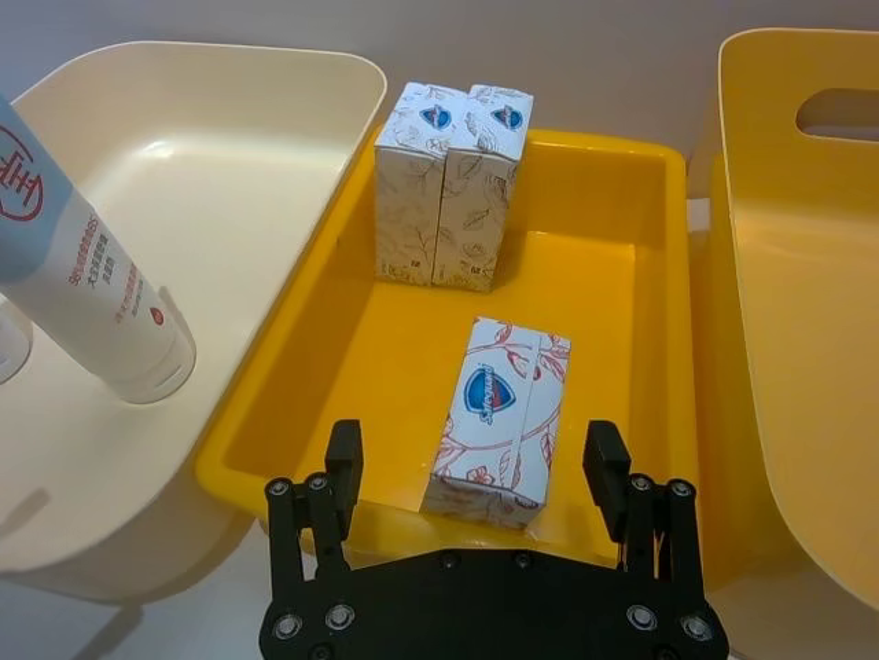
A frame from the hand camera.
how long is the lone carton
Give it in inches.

Around 2.6 inches

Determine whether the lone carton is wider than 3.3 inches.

Nope

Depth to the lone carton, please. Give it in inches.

Around 6.6 inches

